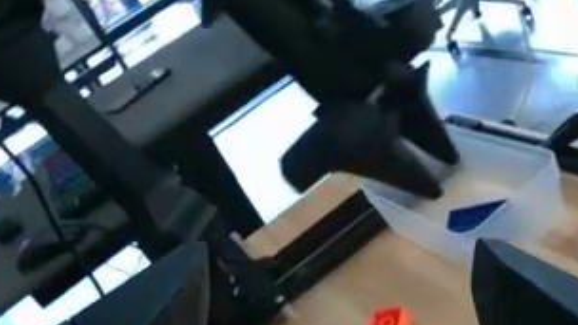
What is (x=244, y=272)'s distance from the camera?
676mm

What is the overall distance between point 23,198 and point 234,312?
824mm

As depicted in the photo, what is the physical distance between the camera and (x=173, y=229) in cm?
61.2

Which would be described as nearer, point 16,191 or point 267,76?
point 267,76

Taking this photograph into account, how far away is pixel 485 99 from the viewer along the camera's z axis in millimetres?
2758

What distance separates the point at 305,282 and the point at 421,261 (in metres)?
0.14

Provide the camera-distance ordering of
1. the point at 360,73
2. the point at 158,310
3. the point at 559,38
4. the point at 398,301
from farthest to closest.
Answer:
the point at 559,38 > the point at 398,301 > the point at 360,73 > the point at 158,310

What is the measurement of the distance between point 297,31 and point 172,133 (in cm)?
60.8

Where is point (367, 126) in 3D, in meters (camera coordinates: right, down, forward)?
(0.053, -0.024, 0.416)

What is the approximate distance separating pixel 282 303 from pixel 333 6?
36.4 cm

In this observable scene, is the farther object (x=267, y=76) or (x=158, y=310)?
(x=267, y=76)

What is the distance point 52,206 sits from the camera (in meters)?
1.11

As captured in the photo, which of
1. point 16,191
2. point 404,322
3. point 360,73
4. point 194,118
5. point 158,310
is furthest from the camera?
point 16,191

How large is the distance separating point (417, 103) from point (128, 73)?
3.641ft

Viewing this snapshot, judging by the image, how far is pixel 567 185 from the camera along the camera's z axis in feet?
2.08

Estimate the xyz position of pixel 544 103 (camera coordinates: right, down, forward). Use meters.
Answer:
(1.034, -0.239, 2.485)

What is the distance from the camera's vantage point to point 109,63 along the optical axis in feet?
9.80

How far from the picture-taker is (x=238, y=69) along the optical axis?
1051mm

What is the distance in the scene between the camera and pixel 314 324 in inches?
25.54

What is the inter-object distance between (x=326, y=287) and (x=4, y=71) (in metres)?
0.40

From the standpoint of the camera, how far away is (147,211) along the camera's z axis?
604 mm

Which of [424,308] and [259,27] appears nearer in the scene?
[259,27]

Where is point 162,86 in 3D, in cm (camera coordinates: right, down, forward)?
(-24.7, -14.9, 120.4)
